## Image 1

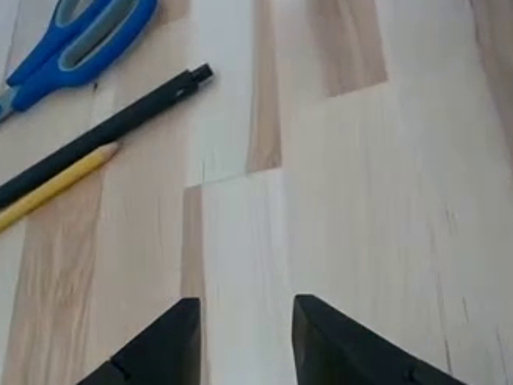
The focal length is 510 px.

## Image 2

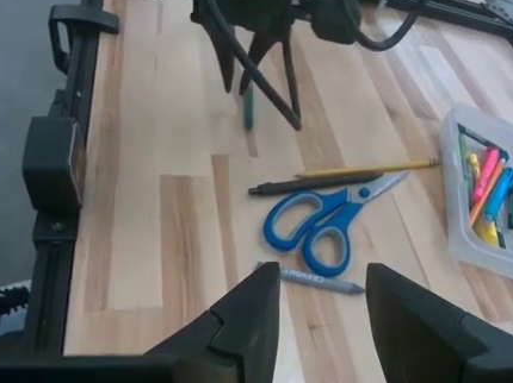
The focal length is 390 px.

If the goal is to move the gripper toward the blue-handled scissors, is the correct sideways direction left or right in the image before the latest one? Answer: Left
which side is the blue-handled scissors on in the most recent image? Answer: Right
